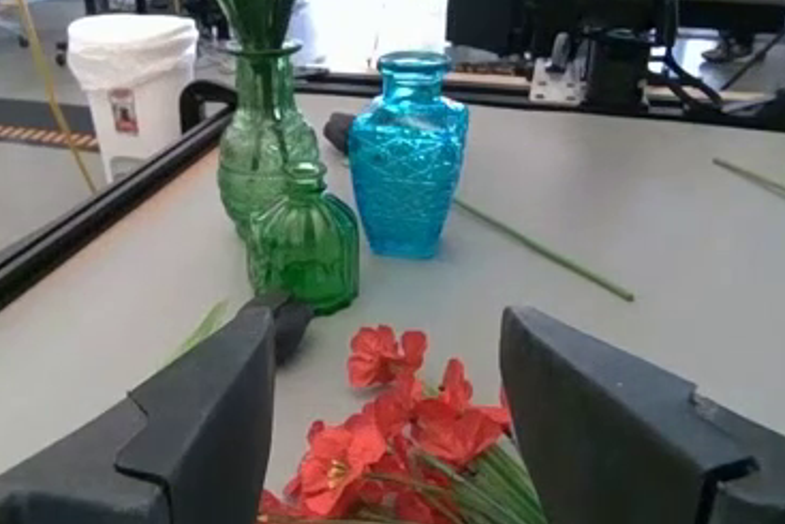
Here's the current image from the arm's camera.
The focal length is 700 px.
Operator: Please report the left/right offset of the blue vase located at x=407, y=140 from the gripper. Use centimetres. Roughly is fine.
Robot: The lateral move that lines the hand up with the blue vase located at x=407, y=140 is 4 cm right.
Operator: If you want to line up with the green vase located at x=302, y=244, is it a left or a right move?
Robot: The lateral correction needed for the green vase located at x=302, y=244 is to the left.
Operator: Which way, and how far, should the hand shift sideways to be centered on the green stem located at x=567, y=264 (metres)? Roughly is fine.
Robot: Lining my fingers up with the green stem located at x=567, y=264 takes a sideways move of 0.15 m right.
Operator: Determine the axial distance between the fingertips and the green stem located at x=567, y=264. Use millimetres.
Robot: Measured along the approach axis, the fingertips are short of the green stem located at x=567, y=264 by 320 mm.
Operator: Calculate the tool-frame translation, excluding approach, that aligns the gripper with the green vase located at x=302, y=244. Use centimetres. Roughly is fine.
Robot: The alignment correction needed for the green vase located at x=302, y=244 in gripper coordinates is 2 cm left and 9 cm down.
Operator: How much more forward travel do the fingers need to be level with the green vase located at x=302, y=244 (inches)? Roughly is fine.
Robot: Only counting the approach direction, the green vase located at x=302, y=244 is forward of the fingertip plane by 11 in.
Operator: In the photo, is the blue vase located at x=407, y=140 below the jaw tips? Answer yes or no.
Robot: No.
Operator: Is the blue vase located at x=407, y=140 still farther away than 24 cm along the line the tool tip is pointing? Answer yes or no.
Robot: yes
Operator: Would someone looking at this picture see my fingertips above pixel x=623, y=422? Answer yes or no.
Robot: Yes.
